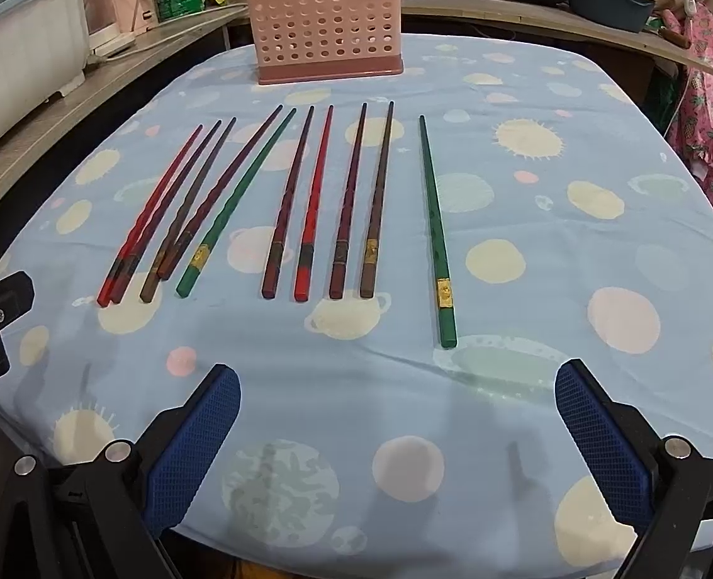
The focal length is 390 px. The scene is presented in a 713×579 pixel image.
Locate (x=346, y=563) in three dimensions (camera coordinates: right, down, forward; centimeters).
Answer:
(-0.7, 10.9, 12.7)

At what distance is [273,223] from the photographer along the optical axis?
25.7 cm

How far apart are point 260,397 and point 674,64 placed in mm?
1069

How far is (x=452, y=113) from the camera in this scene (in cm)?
33.5

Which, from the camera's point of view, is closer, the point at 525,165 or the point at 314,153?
the point at 525,165

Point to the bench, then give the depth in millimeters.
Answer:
(586, 227), 225 millimeters

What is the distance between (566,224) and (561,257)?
0.03 meters

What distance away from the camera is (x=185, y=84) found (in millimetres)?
484

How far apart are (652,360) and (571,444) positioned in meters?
0.07

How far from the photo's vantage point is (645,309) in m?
0.18

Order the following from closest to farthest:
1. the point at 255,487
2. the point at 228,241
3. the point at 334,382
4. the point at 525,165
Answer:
the point at 255,487 → the point at 334,382 → the point at 228,241 → the point at 525,165

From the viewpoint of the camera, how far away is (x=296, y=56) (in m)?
0.41

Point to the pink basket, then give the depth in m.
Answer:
[328,22], 0.371 m

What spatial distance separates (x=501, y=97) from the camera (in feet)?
1.16

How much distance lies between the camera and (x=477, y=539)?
127mm

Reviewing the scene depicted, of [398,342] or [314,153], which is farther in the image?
[314,153]

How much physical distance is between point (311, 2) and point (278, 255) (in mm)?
323

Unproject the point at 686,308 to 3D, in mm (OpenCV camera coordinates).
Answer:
(199, 16, 174)

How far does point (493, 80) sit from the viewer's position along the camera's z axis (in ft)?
1.27

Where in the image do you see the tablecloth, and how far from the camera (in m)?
[523,164], 0.275 m
